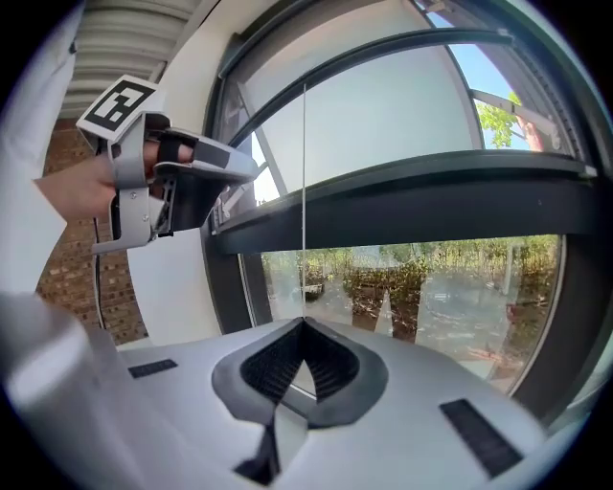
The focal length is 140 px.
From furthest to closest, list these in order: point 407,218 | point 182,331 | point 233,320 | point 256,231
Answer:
point 233,320, point 182,331, point 256,231, point 407,218

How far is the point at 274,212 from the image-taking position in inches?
9.87

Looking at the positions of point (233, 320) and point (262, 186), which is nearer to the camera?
point (233, 320)

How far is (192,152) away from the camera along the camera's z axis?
95 millimetres

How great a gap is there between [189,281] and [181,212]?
398 mm

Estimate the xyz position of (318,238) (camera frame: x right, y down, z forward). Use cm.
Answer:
(1.9, -1.1, 21.8)

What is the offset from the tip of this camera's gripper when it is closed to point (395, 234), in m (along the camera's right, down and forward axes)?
(0.112, -0.066, 0.049)

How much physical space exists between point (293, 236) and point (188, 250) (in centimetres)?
40.9

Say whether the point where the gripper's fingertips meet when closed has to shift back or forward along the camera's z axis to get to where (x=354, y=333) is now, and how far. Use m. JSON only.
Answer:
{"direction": "back", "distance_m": 0.025}

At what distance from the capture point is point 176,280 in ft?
1.207

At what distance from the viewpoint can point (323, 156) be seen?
503mm

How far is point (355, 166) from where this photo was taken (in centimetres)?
46.4

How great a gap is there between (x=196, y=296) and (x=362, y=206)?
1.831 ft

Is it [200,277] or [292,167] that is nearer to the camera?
[200,277]

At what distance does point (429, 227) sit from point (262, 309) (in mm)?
592

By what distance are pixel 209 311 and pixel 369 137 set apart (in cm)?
82.8

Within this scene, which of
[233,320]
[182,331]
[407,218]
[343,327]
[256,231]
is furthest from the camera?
[233,320]

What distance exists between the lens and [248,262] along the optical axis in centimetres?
52.9

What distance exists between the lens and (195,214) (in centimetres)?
14.7

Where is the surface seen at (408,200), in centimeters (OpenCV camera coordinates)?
(11.3, -5.1, 13.7)

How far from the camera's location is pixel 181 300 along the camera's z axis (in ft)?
1.222

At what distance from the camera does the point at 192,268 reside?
1.367ft

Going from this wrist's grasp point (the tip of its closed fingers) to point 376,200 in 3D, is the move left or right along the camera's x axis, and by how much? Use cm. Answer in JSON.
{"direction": "right", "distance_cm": 9.1}

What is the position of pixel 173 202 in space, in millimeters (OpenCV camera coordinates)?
(-147, -49, 124)

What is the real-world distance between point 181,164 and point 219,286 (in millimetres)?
469

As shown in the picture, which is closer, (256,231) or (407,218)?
(407,218)

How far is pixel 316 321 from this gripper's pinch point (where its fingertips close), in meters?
0.016
